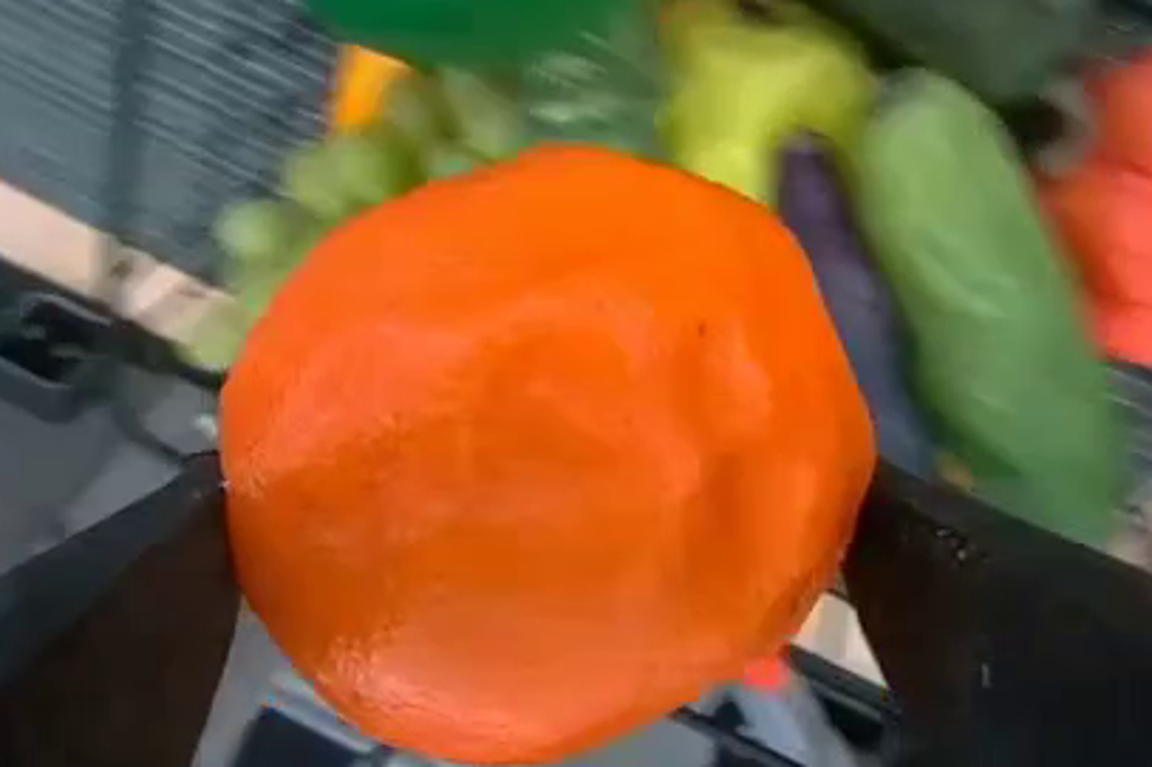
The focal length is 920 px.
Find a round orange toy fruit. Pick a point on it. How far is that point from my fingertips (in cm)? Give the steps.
Where the fingertips would meet: at (553, 491), depth ≈ 10.9 cm
Round orange toy fruit: at (550, 442), depth ≈ 8.3 cm
Ahead = object depth - fingertip depth = 8.3 - 10.9 = -2.6 cm
Right of the fingertips ≈ -0.3 cm
Down from the fingertips ≈ -0.9 cm
Total distance = √(ahead² + right² + down²) = √((-2.6)² + (-0.3)² + (-0.9)²) = 2.8 cm
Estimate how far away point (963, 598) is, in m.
0.083
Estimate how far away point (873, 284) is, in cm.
20.6
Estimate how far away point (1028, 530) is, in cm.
8.4
